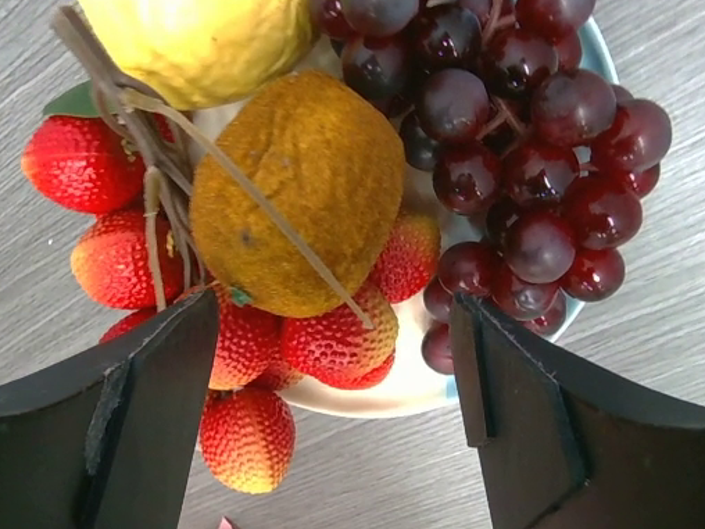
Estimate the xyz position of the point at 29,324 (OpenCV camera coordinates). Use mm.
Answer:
(-174, 32, 289)

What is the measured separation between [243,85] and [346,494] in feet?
0.664

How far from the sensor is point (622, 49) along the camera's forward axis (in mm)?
189

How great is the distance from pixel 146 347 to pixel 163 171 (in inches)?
2.63

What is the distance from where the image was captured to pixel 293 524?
0.285 m

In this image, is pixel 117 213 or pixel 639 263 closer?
pixel 117 213

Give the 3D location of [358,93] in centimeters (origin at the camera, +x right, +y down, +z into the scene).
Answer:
(0.2, -4.9, 15.4)

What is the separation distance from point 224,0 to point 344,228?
0.229ft

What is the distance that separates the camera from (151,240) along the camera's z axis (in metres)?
0.160

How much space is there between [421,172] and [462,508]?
161 mm

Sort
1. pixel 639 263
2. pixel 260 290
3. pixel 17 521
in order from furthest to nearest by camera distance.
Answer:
pixel 639 263 → pixel 260 290 → pixel 17 521

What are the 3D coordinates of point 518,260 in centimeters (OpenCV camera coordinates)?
(4.7, -0.1, 15.5)

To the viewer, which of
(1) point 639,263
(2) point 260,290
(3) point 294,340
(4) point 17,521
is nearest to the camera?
(4) point 17,521

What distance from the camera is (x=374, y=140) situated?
0.143 m

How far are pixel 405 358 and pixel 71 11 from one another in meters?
0.172

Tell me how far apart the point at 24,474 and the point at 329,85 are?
11.3 centimetres

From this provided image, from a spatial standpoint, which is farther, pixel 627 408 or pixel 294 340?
pixel 294 340

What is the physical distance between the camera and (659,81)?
0.189 m

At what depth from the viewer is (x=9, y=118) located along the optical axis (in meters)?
0.255

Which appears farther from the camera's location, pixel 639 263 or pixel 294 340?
pixel 639 263

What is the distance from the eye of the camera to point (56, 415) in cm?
6.9

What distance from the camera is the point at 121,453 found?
3.51 inches

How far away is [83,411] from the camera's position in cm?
7.6
